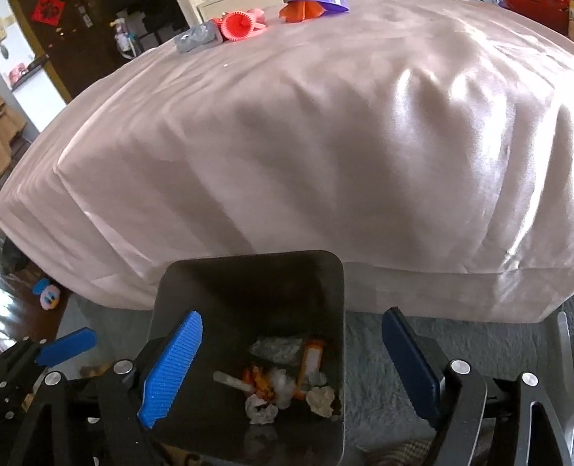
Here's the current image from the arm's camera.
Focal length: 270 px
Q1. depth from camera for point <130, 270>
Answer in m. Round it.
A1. 0.30 metres.

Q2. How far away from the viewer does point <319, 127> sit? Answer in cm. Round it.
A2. 14 centimetres.

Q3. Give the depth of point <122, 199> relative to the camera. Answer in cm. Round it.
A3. 21 centimetres.

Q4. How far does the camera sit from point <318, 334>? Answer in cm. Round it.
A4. 39 centimetres.

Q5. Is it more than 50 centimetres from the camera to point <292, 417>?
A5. No.

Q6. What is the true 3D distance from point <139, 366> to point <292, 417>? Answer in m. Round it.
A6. 0.35 metres.

